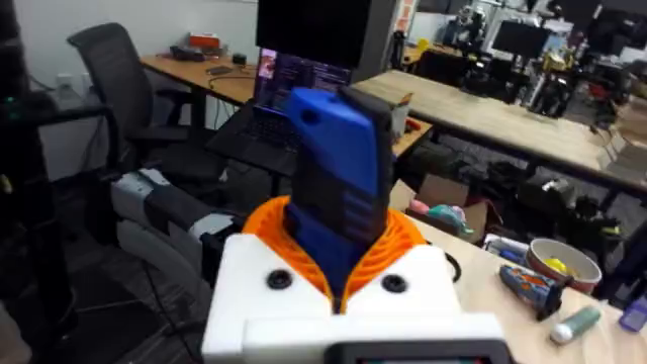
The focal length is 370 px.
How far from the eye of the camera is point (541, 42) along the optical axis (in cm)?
425.1

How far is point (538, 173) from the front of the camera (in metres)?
3.058

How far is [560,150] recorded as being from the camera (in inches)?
80.01

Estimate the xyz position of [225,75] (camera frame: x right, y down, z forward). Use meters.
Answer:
(-0.552, -0.548, 2.006)

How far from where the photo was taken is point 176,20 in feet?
7.204

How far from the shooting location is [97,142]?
81.69 inches

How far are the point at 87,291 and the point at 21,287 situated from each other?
0.743 ft

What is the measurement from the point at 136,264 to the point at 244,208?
0.665 metres

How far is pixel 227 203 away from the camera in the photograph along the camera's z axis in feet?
7.372

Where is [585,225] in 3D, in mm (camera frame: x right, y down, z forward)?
(1606, 310, 2300)

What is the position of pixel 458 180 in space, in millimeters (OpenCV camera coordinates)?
(1007, 32, 2854)

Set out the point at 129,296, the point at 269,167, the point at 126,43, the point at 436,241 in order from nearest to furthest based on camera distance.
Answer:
1. the point at 436,241
2. the point at 269,167
3. the point at 129,296
4. the point at 126,43

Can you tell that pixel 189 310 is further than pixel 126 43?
No

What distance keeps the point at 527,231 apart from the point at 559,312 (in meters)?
1.927

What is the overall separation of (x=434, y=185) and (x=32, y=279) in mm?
1642

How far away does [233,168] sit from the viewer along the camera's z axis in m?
2.622

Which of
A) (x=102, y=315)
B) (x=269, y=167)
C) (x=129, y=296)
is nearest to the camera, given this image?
(x=269, y=167)

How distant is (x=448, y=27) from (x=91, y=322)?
203.44 inches

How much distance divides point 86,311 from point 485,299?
1.530m

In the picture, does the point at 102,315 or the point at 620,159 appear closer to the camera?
the point at 102,315

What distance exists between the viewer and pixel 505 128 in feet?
7.213

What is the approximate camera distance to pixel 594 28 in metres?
5.493
